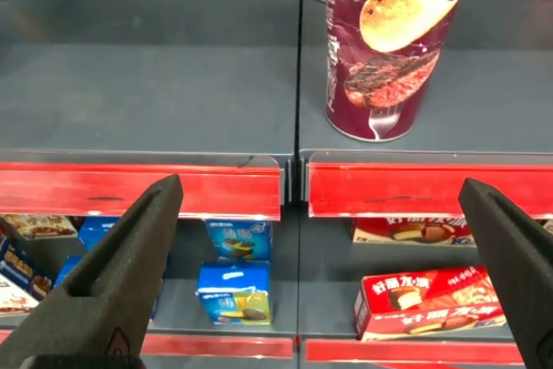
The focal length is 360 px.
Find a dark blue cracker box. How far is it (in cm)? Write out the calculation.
Location: (241, 237)
Endpoints: (211, 239), (270, 241)
Apparent size = √((270 − 211)² + (241 − 239)²) = 59 px
Actual size ≈ 9.7 cm
Depth = focal length × actual size ÷ apparent size = 360 × 9.7 ÷ 59 = 59.2 cm
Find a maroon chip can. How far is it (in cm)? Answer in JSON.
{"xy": [386, 32], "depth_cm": 19.6}
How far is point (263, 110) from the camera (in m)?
0.283
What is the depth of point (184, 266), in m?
0.637
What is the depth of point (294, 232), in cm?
68.8
